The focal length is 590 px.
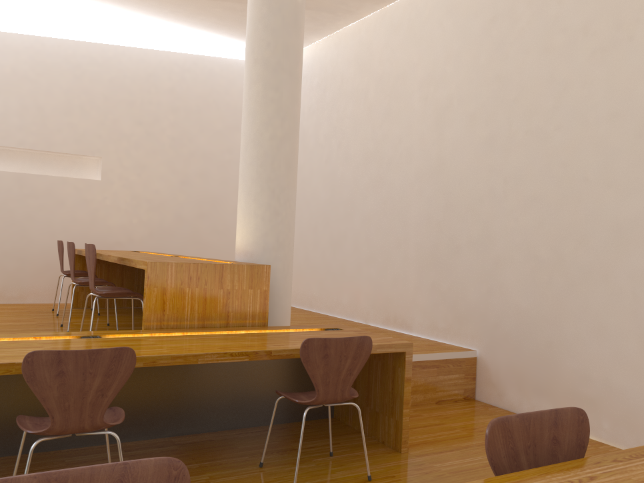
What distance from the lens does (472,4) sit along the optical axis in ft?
15.7

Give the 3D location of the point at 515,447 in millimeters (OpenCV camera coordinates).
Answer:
(491, 524, 1504)

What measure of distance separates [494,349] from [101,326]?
3.16 metres

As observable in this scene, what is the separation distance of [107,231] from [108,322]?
202 centimetres

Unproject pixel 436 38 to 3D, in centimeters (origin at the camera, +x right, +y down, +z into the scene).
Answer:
(100, -178, 515)

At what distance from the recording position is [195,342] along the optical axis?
2.96 metres

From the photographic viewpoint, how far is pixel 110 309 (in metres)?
6.12

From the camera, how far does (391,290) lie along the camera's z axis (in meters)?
5.55

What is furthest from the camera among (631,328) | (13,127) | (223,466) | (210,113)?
(210,113)

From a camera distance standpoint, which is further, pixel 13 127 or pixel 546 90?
pixel 13 127

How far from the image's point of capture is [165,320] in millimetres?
3376

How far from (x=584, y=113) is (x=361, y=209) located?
2630 millimetres

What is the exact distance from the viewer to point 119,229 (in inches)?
266

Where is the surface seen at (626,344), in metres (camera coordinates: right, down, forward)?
(1.81, 0.61, 3.50)

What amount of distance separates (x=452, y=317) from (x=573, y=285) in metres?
1.18

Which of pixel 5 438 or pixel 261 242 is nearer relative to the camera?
pixel 5 438

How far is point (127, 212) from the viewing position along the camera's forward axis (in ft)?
22.3

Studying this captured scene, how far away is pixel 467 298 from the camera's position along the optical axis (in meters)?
4.68

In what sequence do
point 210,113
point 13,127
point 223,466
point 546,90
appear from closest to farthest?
point 223,466 < point 546,90 < point 13,127 < point 210,113

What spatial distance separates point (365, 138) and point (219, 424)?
350cm

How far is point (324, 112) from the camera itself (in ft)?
22.4

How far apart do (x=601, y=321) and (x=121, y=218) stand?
514cm

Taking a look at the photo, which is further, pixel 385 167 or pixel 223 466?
pixel 385 167
